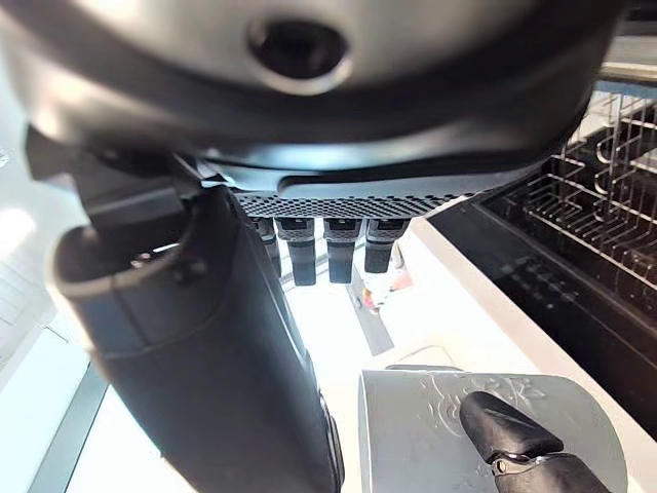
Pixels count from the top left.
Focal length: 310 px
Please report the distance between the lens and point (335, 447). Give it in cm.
Point (335, 447) sits 9.5 cm from the camera.
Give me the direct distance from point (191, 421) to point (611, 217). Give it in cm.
Between point (191, 421) and point (611, 217), the distance is 71.0 cm.
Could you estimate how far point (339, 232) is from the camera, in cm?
Point (339, 232) has a depth from the camera of 15.7 cm.
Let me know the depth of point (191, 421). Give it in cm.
Relative to the camera, point (191, 421) sits at a depth of 6.1 cm.
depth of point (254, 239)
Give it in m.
Relative to the camera, point (254, 239) sits at a depth of 0.067 m.
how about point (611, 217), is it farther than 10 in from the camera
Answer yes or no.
yes
